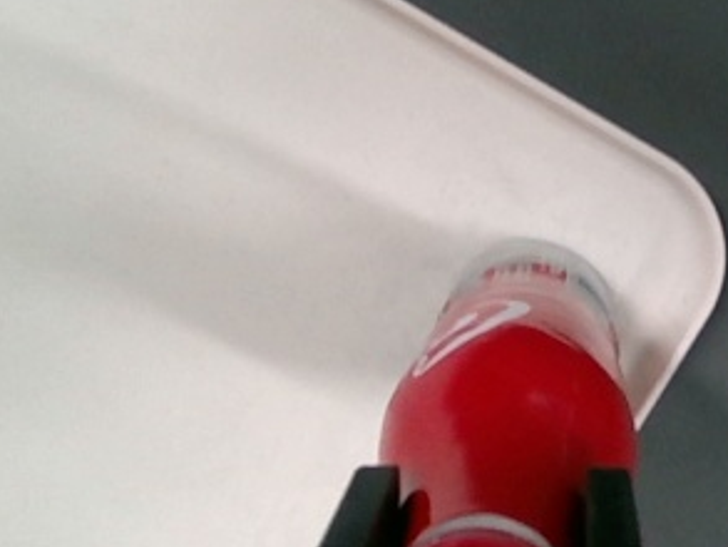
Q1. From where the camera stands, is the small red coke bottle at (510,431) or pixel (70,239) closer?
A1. The small red coke bottle at (510,431) is closest.

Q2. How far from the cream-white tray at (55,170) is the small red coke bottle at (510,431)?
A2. 206 millimeters or so.

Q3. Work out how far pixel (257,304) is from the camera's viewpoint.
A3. Pixel (257,304) sits about 311 millimeters away.

